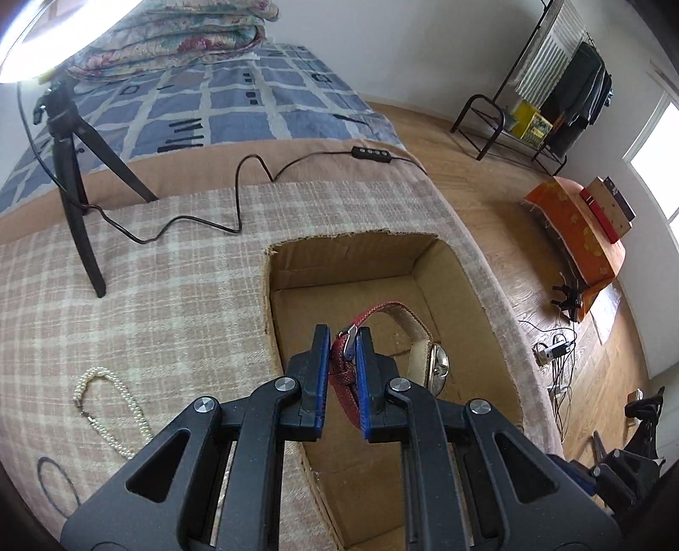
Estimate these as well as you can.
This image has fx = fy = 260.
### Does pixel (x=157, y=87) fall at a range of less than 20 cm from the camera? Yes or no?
no

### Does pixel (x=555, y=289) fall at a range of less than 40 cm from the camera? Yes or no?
no

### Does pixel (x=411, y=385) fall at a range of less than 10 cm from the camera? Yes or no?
yes

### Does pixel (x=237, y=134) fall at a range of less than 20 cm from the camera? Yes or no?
no

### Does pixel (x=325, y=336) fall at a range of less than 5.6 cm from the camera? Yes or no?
no

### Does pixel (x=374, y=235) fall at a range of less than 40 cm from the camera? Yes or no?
yes

